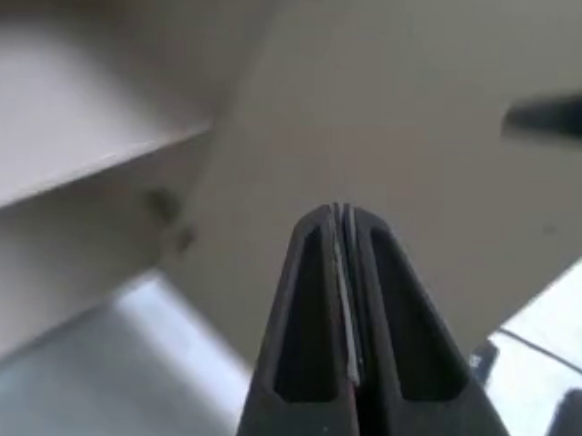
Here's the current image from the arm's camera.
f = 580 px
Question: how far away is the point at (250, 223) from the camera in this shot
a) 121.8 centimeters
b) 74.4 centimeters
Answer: b

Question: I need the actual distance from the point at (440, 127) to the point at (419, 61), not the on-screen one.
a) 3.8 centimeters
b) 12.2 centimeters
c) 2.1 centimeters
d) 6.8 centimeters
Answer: d

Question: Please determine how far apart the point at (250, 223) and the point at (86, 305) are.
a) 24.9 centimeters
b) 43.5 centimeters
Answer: a

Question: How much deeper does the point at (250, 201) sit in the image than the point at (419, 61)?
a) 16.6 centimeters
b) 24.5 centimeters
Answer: a

